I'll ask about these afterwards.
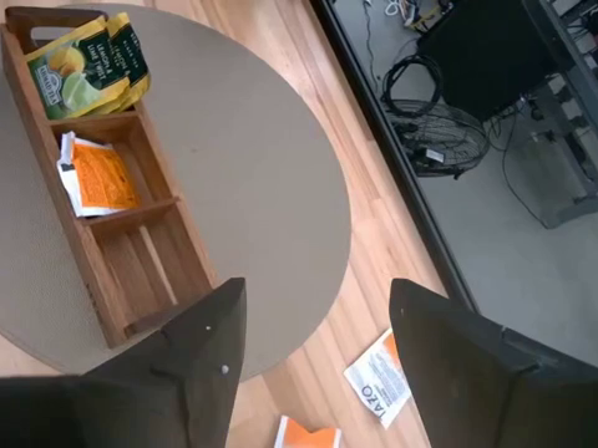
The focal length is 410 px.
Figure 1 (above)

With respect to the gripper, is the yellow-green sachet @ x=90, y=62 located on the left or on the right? Left, that's it.
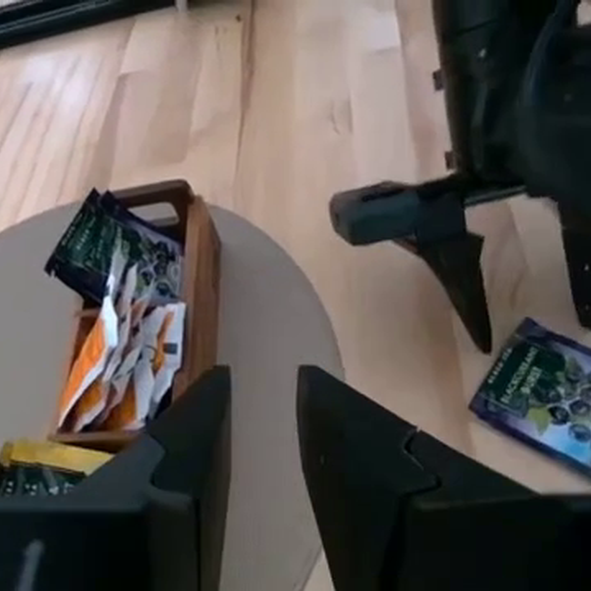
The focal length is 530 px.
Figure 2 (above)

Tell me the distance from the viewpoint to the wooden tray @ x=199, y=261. The camera is 32.5 centimeters from the wooden tray @ x=199, y=261.
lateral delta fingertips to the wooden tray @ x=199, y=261 Around 2.2 centimeters to the left.
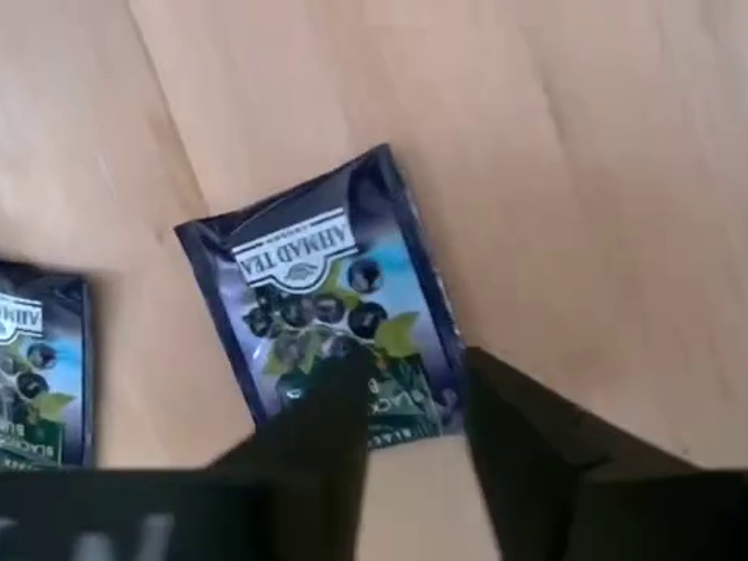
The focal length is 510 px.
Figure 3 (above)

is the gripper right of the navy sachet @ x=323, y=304 Yes
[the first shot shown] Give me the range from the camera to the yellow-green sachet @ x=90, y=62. Somewhere near 30.2 centimeters.
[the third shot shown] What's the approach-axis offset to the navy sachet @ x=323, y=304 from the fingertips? Around 2.7 centimeters to go.
